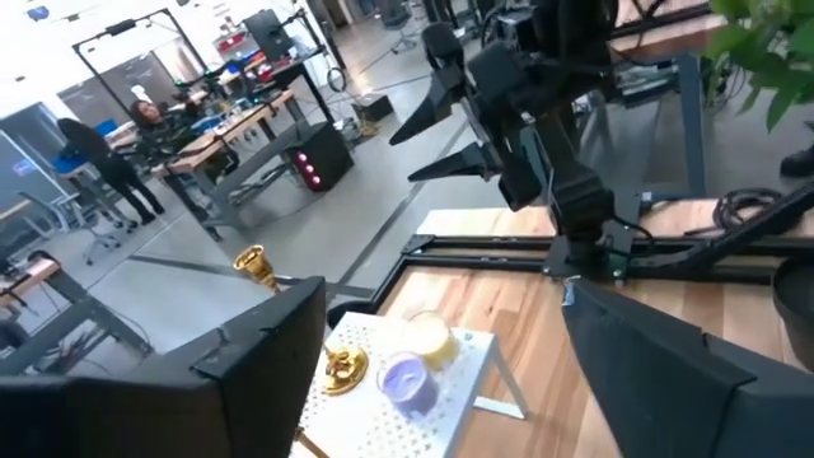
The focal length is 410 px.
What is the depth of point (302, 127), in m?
3.92
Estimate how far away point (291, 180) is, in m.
4.37
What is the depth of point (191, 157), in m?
3.23
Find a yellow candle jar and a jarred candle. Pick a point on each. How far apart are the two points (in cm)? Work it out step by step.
Yellow candle jar: at (430, 337), depth ≈ 45.5 cm
Jarred candle: at (408, 386), depth ≈ 40.7 cm
Offset across the image ≈ 4.3 cm
Depth offset = 45.5 - 40.7 = 4.8 cm
Total distance = √(offset across the image² + depth offset²) = √(4.3² + 4.8²) = 6.4 cm
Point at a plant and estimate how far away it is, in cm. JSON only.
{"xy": [765, 42], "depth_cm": 31.5}
